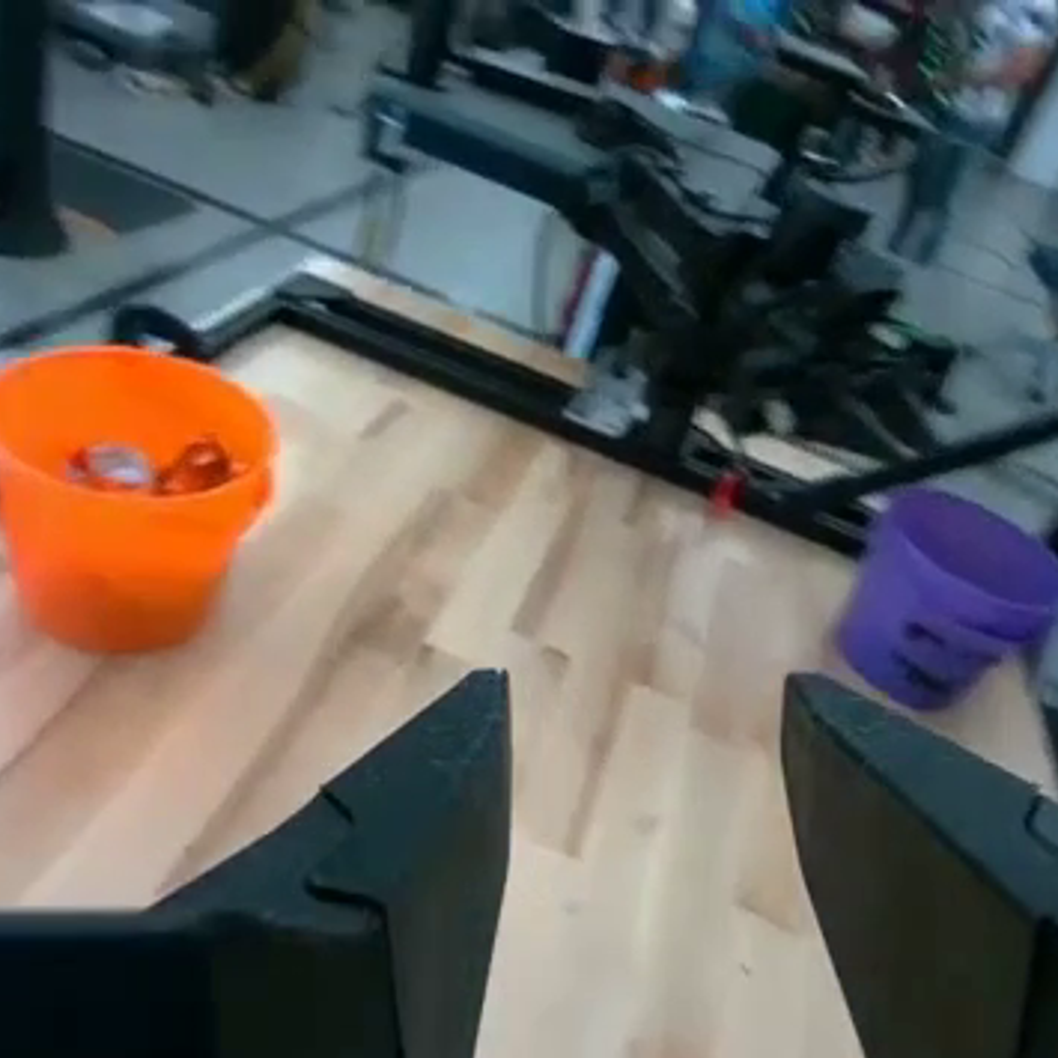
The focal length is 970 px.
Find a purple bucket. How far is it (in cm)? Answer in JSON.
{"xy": [934, 579], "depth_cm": 65.0}
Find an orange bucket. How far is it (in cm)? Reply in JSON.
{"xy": [120, 552], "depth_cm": 47.2}
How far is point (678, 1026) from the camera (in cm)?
45.0
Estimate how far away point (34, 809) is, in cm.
43.7
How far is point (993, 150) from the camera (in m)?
5.202
